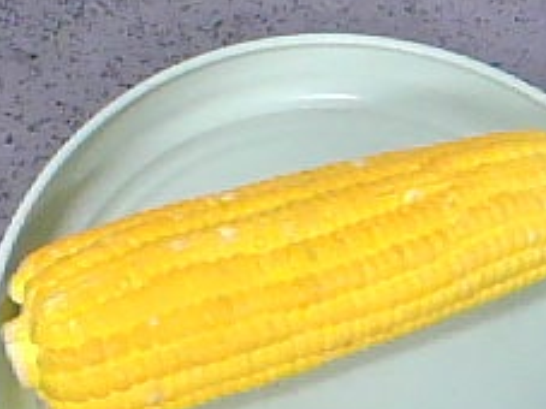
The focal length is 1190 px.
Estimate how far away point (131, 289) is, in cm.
27.3
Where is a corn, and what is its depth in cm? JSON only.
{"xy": [181, 306], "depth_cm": 27.3}
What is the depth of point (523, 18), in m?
0.38
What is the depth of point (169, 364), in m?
0.27
